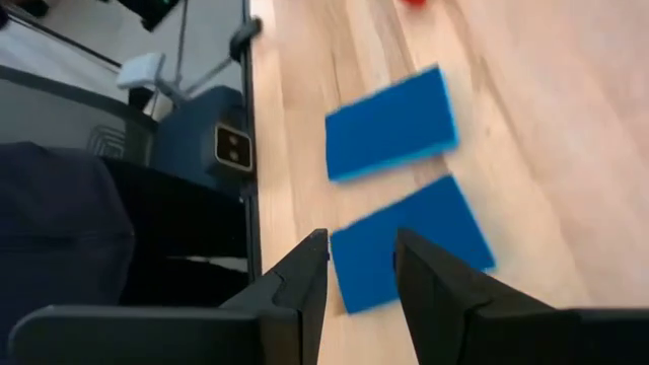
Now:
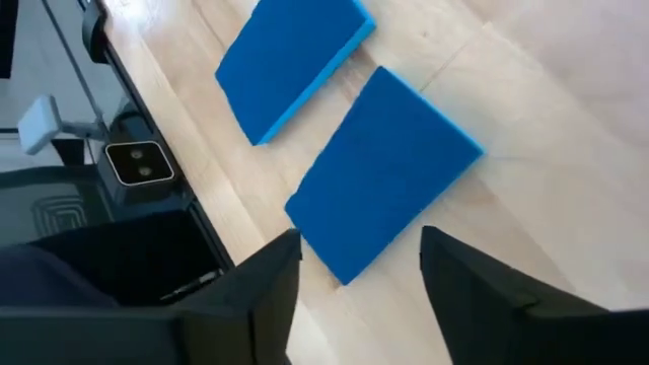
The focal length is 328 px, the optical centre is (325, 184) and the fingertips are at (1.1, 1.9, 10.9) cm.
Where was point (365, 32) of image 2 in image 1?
[450, 147]
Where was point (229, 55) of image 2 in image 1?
[344, 111]
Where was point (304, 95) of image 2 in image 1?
[385, 165]
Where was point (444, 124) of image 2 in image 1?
[477, 233]
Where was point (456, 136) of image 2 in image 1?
[481, 244]
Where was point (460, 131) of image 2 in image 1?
[486, 243]
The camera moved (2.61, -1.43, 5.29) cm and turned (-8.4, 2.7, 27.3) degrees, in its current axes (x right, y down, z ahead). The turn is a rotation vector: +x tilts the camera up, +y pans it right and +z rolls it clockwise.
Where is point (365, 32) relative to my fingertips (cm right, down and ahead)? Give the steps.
Match in image 1: (450, 147)
Lens distortion: small
Corrected for the turn = (450, 147) rotated by (8.4, -2.7, -27.3) degrees = (395, 48)
Disparity in x = 395 - 365 = 30 px
Pixels from centre = 395 - 325 = 70 px
Depth = (focal length * move right - pixels from centre * move ahead) / disparity = (328 * 2.61 - 70 * 5.29) / 30 = (856.08 - 370.3) / 30 = 485.78 / 30 = 16.2 cm
Right of the camera = (x - centre x) * depth / focal length = (365 - 325) * 16.2 / 328 = 2.0 cm
Down from the camera = (y - centre y) * depth / focal length = (32 - 184) * 16.2 / 328 = -7.5 cm
From the fingertips = (right, down, depth) - fingertips = (2.0, -7.5, 16.2) - (1.1, 1.9, 10.9) = (0.9, -9.4, 5.3) cm
Would closing now pinch that exact spot? no
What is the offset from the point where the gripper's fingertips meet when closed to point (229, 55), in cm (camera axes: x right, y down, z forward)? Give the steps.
Match in image 1: (344, 111)
Lens distortion: small
Corrected for the turn = (344, 111) rotated by (8.4, -2.7, -27.3) degrees = (281, 63)
Disparity in x = 281 - 229 = 52 px
Pixels from centre = 281 - 325 = -44 px
Depth = (focal length * move right - pixels from centre * move ahead) / disparity = (328 * 2.61 - (-44) * 5.29) / 52 = (856.08 - (-232.76)) / 52 = 1088.84 / 52 = 20.9 cm
Right of the camera = (x - centre x) * depth / focal length = (229 - 325) * 20.9 / 328 = -6.1 cm
Down from the camera = (y - centre y) * depth / focal length = (55 - 184) * 20.9 / 328 = -8.2 cm
From the fingertips = (right, down, depth) - fingertips = (-6.1, -8.2, 20.9) - (1.1, 1.9, 10.9) = (-7.2, -10.1, 10.0) cm
Would closing now pinch that exact spot? no
